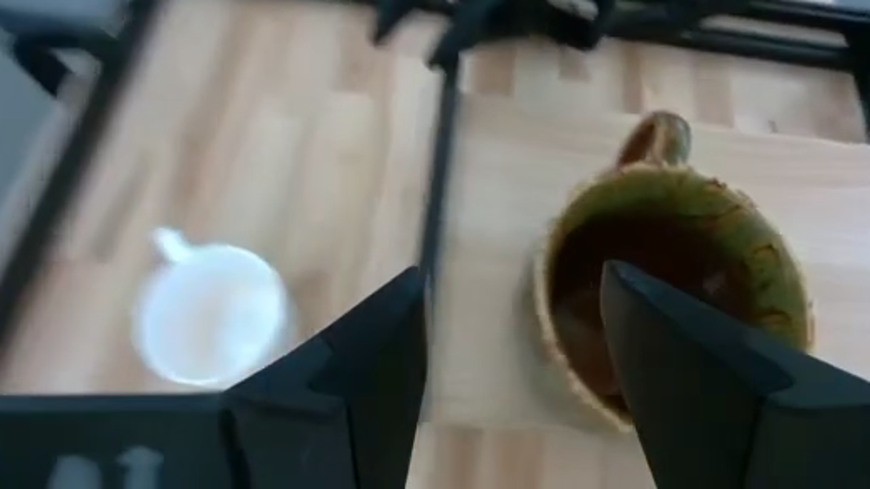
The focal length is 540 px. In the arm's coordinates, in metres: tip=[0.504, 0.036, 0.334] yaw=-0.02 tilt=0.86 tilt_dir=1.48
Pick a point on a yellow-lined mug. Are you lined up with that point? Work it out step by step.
Yellow-lined mug: pixel (656, 218)
Where the gripper would land if lowered straight down: (457, 408)
Offset right in the picture ≈ 0.079 m
Offset up in the picture ≈ 0.065 m
Picture right, in the arm's axes = (cos(yaw), sin(yaw)) = (cos(-0.02), sin(-0.02)) = (1.000, -0.020)
Picture up, in the arm's axes = (-sin(yaw), cos(yaw)) = (0.020, 1.000)
Move = offset right × picture right + offset up × picture up = 0.079 × (1.000, -0.020) + 0.065 × (0.020, 1.000) = (0.080, 0.063) m
New position = tip + move = (0.504, 0.036) + (0.080, 0.063) = (0.584, 0.099) m
Length of the move = √(0.080² + 0.063²) = 0.102 m
Lined up (within 0.02 m)? 0.102 ≥ 0.02, so no
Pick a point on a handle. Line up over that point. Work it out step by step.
Handle: pixel (174, 247)
Where the gripper would land if lowered straight down: (457, 408)
Offset right in the picture ≈ -0.187 m
Offset up in the picture ≈ 0.107 m
Picture right, in the arm's axes = (cos(yaw), sin(yaw)) = (cos(-0.02), sin(-0.02)) = (1.000, -0.020)
Picture up, in the arm's axes = (-sin(yaw), cos(yaw)) = (0.020, 1.000)
Move = offset right × picture right + offset up × picture up = -0.187 × (1.000, -0.020) + 0.107 × (0.020, 1.000) = (-0.185, 0.111) m
New position = tip + move = (0.504, 0.036) + (-0.185, 0.111) = (0.319, 0.147) m
Length of the move = √((-0.185)² + 0.111²) = 0.216 m
Lined up before moving (within 0.02 m)? 0.216 ≥ 0.02, so no
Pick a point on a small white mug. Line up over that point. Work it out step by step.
Small white mug: pixel (214, 313)
Where the gripper would land if lowered straight down: (457, 408)
Offset right in the picture ≈ -0.150 m
Offset up in the picture ≈ 0.062 m
Picture right, in the arm's axes = (cos(yaw), sin(yaw)) = (cos(-0.02), sin(-0.02)) = (1.000, -0.020)
Picture up, in the arm's axes = (-sin(yaw), cos(yaw)) = (0.020, 1.000)
Move = offset right × picture right + offset up × picture up = -0.150 × (1.000, -0.020) + 0.062 × (0.020, 1.000) = (-0.149, 0.065) m
New position = tip + move = (0.504, 0.036) + (-0.149, 0.065) = (0.355, 0.101) m
Length of the move = √((-0.149)² + 0.065²) = 0.163 m
Lined up before moving (within 0.02 m)? 0.163 ≥ 0.02, so no
